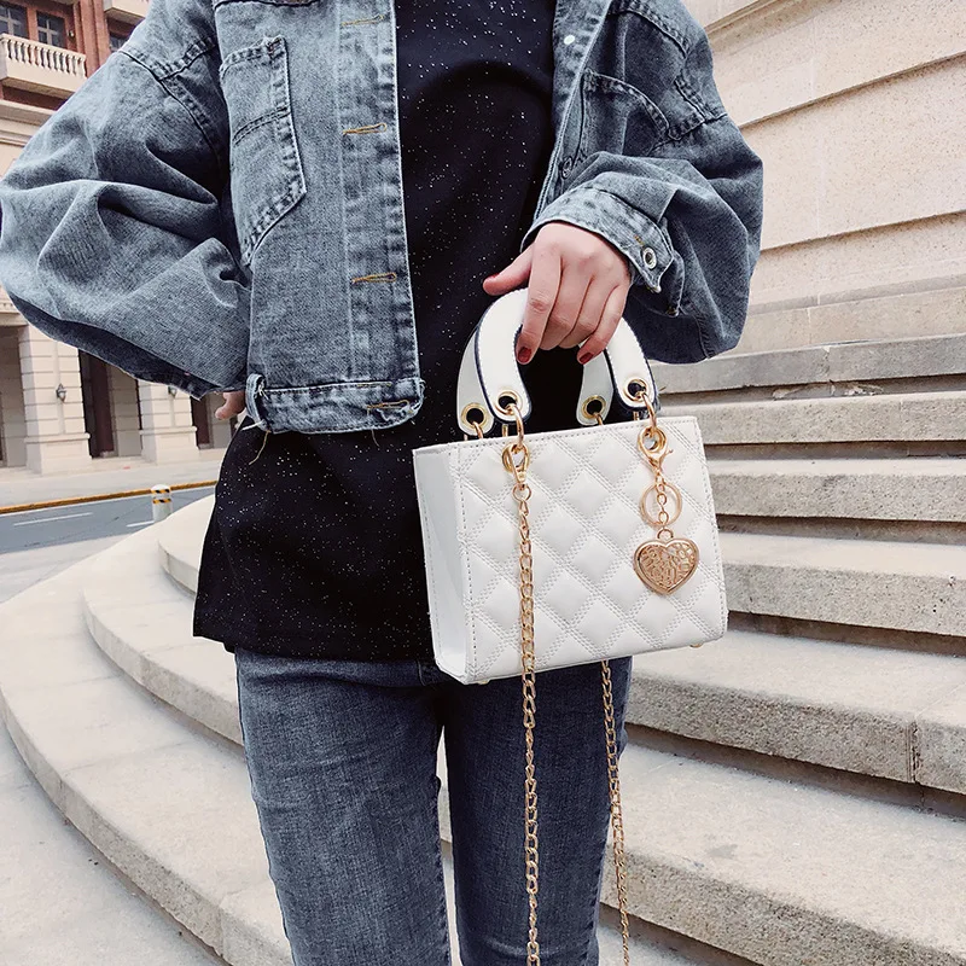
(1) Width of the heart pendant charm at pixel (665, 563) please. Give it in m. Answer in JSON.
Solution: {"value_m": 0.047}
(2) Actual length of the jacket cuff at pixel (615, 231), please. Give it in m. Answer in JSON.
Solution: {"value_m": 0.112}
